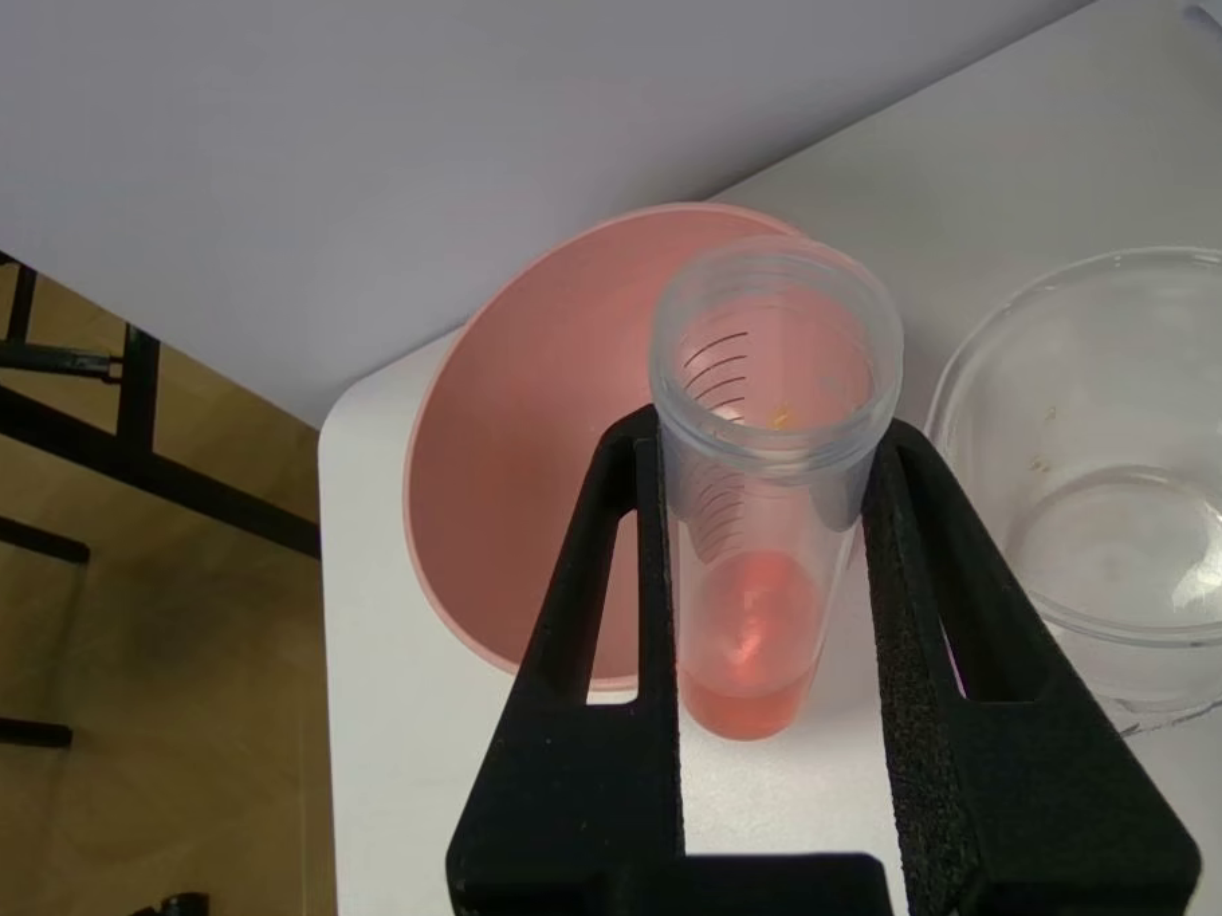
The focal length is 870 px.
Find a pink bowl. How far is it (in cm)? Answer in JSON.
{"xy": [543, 370], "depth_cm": 30.2}
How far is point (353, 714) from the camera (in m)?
0.336
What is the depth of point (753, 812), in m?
0.265
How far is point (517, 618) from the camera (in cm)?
26.0
